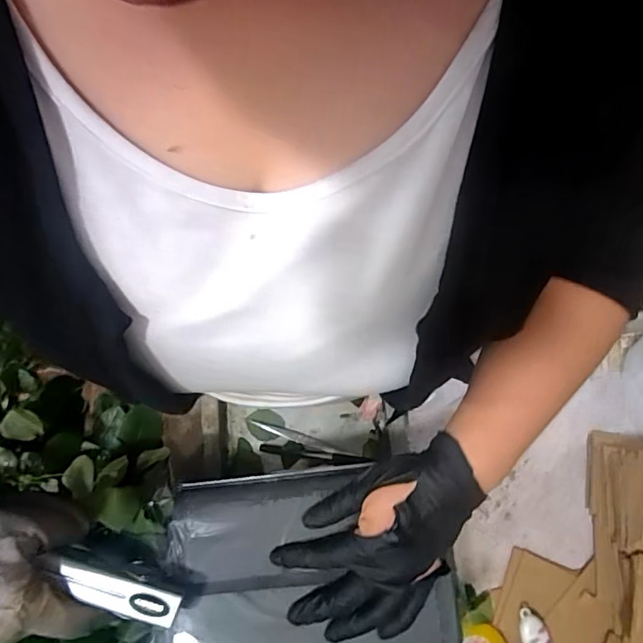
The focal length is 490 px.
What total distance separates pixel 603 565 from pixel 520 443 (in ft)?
0.915

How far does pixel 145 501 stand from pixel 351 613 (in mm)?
179

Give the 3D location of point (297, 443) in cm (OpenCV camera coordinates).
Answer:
(-2.6, 13.7, 54.4)

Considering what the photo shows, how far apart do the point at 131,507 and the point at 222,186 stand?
277 mm

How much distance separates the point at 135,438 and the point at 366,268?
34.1 centimetres

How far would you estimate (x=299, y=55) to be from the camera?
0.192 m

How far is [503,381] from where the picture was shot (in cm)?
32.5

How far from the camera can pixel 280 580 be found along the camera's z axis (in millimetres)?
355

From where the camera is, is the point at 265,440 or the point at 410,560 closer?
the point at 410,560

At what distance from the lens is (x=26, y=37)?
172mm

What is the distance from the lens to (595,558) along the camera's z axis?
483 millimetres

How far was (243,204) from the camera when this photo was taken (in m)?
0.209

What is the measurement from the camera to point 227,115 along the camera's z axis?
20.1cm

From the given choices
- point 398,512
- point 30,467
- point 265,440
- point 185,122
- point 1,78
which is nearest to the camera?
point 1,78

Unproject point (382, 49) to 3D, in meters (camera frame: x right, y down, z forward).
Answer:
(0.023, -0.100, 0.186)

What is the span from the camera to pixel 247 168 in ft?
0.685

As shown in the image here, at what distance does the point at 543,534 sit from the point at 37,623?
461 millimetres

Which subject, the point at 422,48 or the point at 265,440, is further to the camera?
the point at 265,440

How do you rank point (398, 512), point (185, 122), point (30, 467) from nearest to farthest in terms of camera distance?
1. point (185, 122)
2. point (398, 512)
3. point (30, 467)

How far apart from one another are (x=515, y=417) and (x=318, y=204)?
208mm

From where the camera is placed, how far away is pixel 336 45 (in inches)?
7.42

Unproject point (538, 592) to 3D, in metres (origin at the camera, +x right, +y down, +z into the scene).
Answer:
(0.223, 0.279, 0.477)

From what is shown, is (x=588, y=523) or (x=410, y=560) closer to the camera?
(x=410, y=560)
